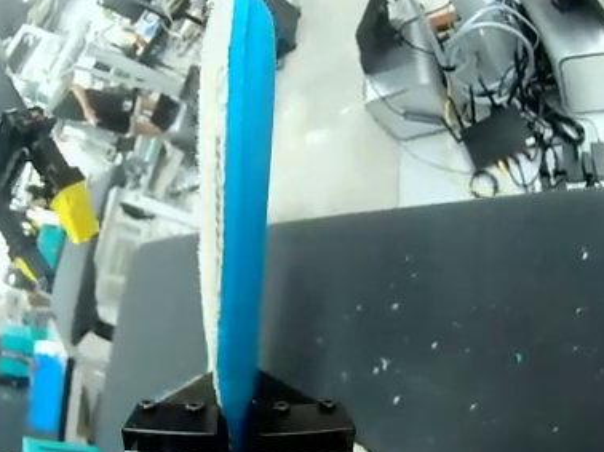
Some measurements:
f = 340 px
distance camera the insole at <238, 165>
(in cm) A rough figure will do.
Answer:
About 7 centimetres from the camera.
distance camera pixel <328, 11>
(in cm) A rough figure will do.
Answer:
About 179 centimetres from the camera.
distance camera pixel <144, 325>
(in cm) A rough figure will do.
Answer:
About 47 centimetres from the camera.
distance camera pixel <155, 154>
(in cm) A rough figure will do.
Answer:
About 284 centimetres from the camera.
